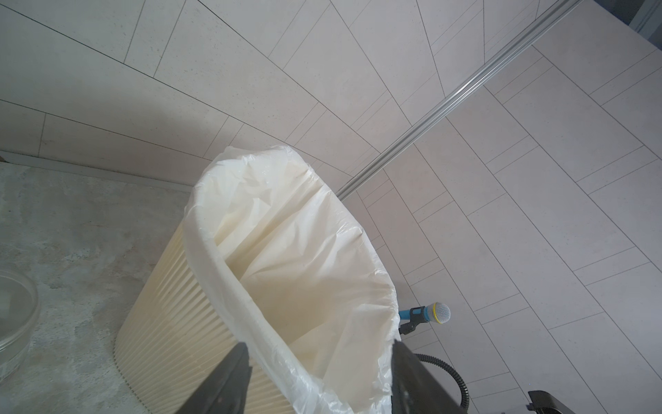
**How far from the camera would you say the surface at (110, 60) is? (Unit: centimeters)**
33.8cm

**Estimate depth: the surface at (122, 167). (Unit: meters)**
0.472m

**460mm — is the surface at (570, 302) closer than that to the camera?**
No

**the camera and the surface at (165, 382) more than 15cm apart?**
Yes

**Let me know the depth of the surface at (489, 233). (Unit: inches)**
27.0in

